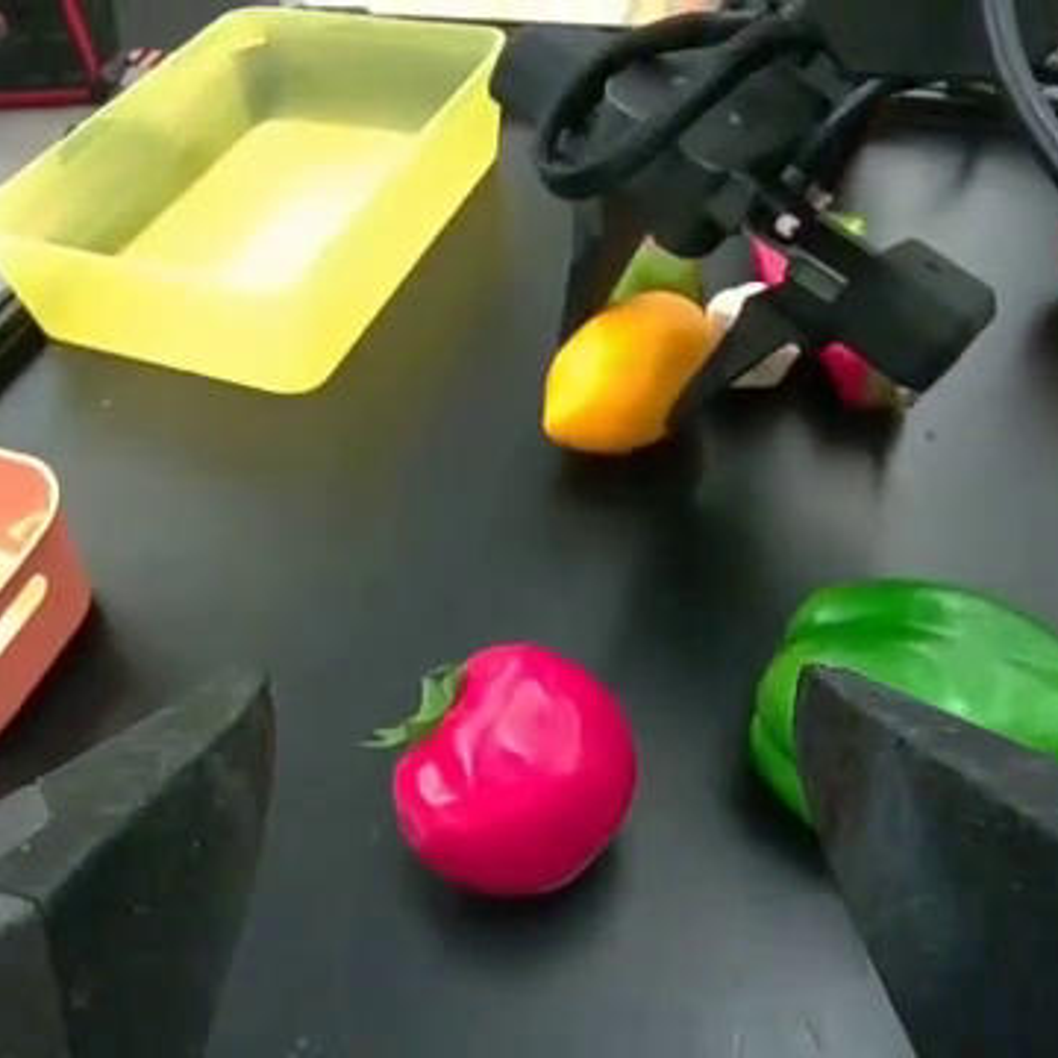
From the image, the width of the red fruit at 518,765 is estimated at 0.06 m.
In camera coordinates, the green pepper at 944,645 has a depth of 0.25 m.
